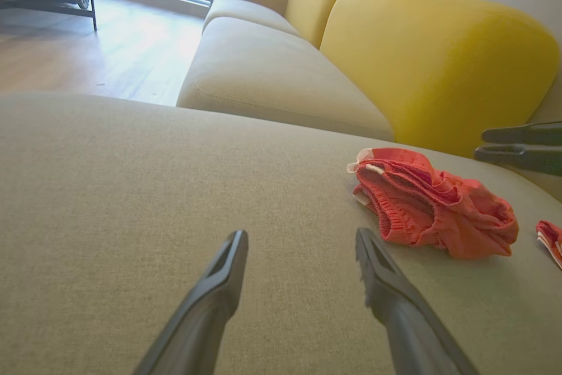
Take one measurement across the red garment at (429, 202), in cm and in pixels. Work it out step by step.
True size ≈ 16.4 cm
Opposite edges: (358, 185), (518, 225)
Size in pixels = √((518 − 358)² + (225 − 185)²) = 165 px
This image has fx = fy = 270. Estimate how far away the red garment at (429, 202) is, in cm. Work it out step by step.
Depth = focal length × true size / size in pixels = 270 × 16.4 / 165 = 26.8 cm
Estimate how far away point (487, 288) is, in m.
0.28
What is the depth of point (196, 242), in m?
0.22
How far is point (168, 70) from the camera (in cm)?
164.1
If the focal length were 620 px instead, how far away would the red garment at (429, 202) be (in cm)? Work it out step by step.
Depth = focal length × true size / size in pixels = 620 × 16.4 / 165 = 61.6 cm
